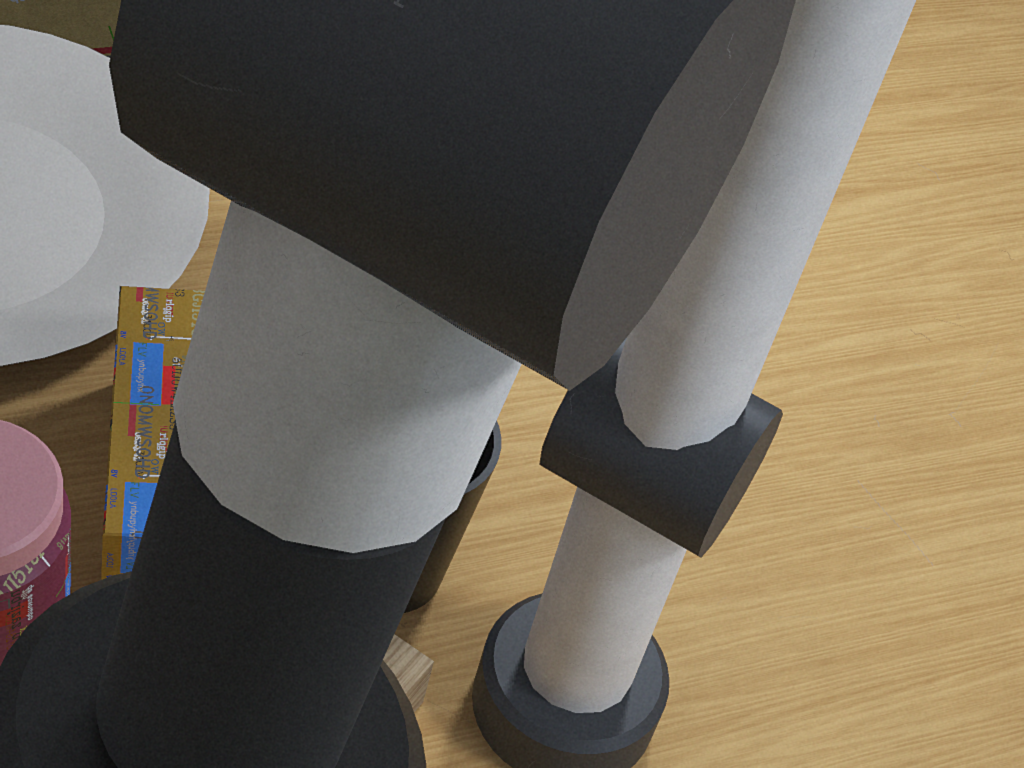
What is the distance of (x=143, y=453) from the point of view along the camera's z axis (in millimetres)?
798

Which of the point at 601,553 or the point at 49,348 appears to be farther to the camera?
the point at 49,348

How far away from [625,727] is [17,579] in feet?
0.820

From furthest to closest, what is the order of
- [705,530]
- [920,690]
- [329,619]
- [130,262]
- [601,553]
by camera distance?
[130,262] → [920,690] → [601,553] → [705,530] → [329,619]

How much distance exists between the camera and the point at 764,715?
2.783 ft

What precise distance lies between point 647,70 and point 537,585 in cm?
66.7

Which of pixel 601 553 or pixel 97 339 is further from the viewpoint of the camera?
pixel 97 339

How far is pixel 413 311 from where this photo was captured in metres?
0.251

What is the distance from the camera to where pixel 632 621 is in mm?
745

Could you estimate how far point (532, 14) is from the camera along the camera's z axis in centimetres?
22.0

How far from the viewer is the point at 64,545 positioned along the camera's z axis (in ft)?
2.321

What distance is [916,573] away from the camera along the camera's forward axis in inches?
35.99

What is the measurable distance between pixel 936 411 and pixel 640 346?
375 mm

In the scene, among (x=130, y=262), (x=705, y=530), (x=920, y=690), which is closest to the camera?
(x=705, y=530)

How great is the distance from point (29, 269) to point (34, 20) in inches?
60.49

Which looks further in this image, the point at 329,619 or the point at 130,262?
the point at 130,262

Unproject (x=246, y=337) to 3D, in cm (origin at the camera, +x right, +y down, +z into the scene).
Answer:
(-3.6, -0.6, 26.4)

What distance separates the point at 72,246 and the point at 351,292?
0.727 meters

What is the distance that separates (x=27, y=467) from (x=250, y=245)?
468 millimetres

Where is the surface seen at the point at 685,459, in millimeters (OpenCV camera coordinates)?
(58, 25, 665)

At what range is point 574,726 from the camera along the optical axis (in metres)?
0.787

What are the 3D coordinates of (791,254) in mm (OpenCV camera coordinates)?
(85, -40, 604)

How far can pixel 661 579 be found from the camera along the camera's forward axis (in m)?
0.729
